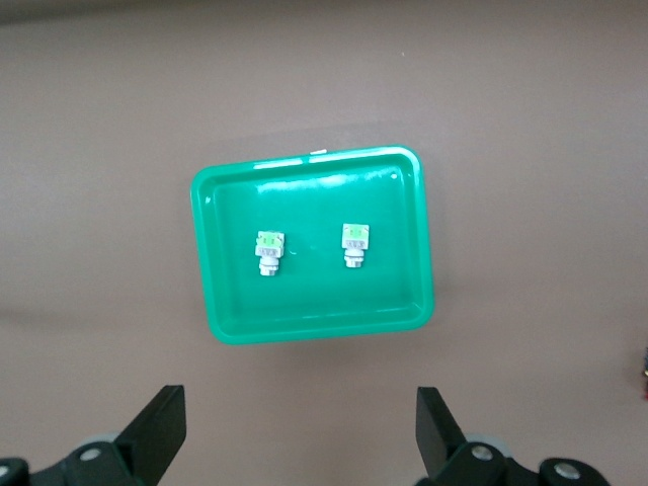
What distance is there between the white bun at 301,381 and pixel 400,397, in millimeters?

I'd need a view that shows the white bun, and this one doesn't.

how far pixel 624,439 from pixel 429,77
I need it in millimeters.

630 mm

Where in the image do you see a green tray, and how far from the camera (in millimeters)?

313,304, 604 mm

